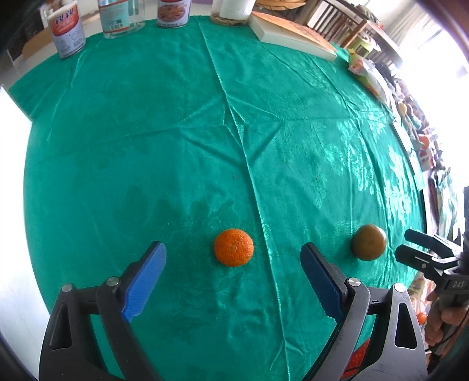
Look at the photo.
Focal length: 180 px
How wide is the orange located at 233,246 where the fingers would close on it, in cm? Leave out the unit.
3.1

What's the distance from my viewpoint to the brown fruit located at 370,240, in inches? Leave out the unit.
6.5

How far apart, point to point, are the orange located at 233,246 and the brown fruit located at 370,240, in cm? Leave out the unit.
16.8

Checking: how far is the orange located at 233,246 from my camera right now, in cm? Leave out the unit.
13.5

